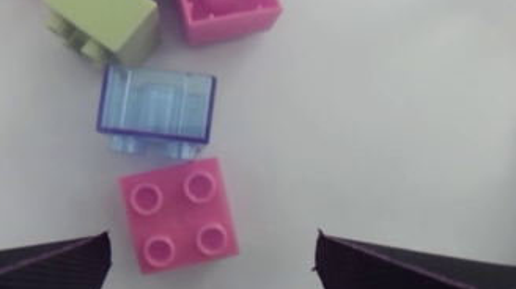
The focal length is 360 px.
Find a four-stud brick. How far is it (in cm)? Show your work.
Pixel: (181, 214)
Edge pixels: (128, 226), (228, 205)
Size in the image = sqrt((228 - 128)^2 + (226 - 205)^2) = 102 px
Actual size: about 3.1 cm
Depth = focal length * actual size / size in the image = 360 * 3.1 / 102 = 10.9 cm
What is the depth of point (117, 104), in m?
0.097
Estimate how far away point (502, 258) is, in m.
0.136
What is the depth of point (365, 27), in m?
0.134
